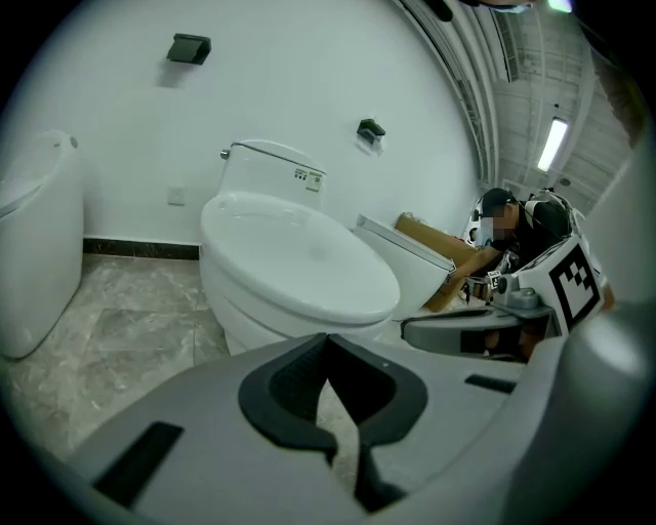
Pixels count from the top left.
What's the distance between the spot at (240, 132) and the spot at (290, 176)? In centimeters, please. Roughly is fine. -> 42 centimeters
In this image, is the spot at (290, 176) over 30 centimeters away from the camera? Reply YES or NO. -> YES
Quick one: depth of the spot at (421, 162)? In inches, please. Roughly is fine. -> 52 inches
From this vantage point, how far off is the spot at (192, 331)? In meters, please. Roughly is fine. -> 0.40 meters
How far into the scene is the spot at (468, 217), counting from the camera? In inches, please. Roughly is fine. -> 137 inches
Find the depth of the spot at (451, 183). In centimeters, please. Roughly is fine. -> 193 centimeters
